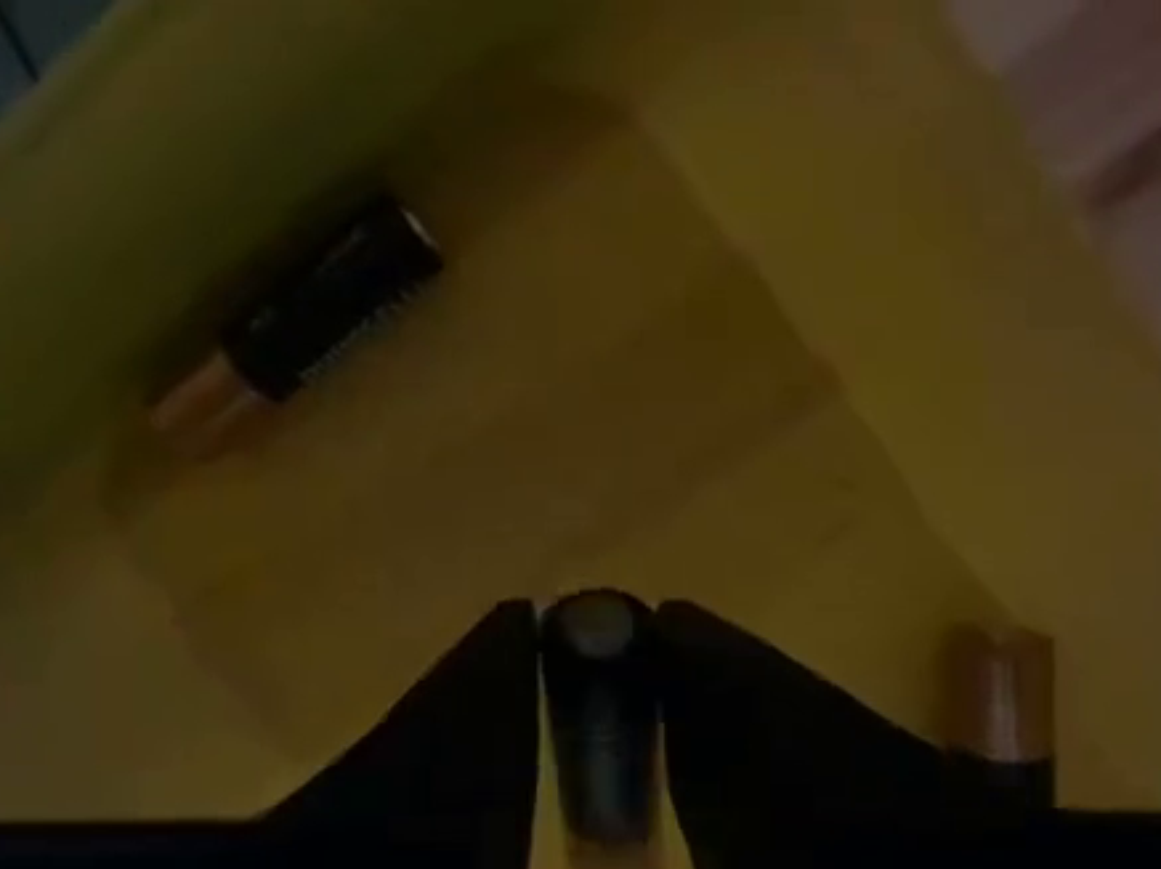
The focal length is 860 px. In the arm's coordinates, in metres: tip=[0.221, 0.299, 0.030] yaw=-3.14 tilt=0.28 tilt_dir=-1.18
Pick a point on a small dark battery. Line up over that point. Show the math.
Small dark battery: at (596, 700)
Going straight down, the gripper lands at: (601, 636)
Gap right in the picture ≈ 0.000 m
Gap up in the picture ≈ -0.006 m
Picture right, in the arm's axes = (cos(yaw), sin(yaw)) = (cos(-3.14), sin(-3.14)) = (-1.000, -0.002)
Picture up, in the arm's axes = (-sin(yaw), cos(yaw)) = (0.002, -1.000)
Move = gap right × picture right + gap up × picture up = 0.000 × (-1.000, -0.002) + (-0.006) × (0.002, -1.000) = (0.000, 0.006) m
New position = tip + move = (0.221, 0.299) + (0.000, 0.006) = (0.221, 0.305) m
Distance to move = √(0.000² + 0.006²) = 0.006 m
Already lined up (within 0.02 m)? 0.006 < 0.02, so yes
